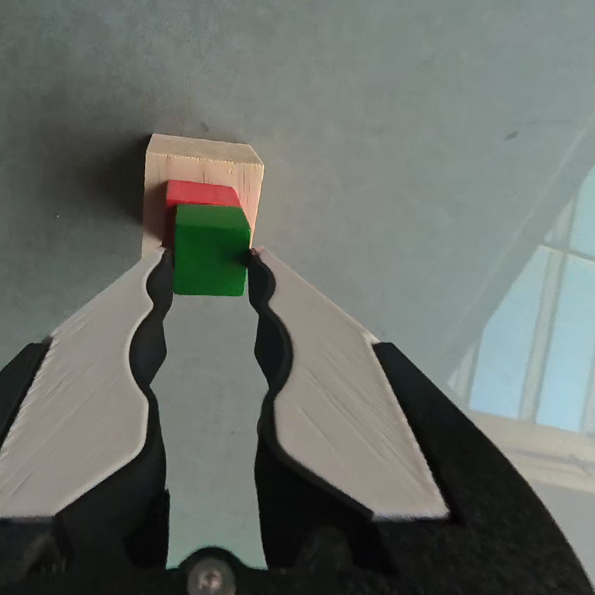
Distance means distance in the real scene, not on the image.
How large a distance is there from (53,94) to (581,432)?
44.4 centimetres

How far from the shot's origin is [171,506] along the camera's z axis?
35.1 centimetres

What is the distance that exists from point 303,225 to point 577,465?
13.05 inches

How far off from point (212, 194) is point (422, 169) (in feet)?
0.451

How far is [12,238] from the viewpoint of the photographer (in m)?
0.221

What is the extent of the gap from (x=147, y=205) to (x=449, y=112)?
16.6cm

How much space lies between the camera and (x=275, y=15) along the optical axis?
0.207m

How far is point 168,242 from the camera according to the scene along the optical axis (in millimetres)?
165

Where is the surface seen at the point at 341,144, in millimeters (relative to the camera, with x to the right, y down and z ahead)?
(20, -82, 244)

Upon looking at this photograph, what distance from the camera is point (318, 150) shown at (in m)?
0.242

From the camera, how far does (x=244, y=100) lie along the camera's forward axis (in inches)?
8.68

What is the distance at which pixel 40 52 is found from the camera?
0.612ft

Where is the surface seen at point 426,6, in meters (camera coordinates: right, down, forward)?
(0.057, -0.137, 0.223)

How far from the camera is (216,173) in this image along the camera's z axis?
185mm

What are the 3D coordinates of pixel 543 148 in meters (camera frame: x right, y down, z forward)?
(0.129, -0.082, 0.273)

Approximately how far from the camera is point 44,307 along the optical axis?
0.804ft
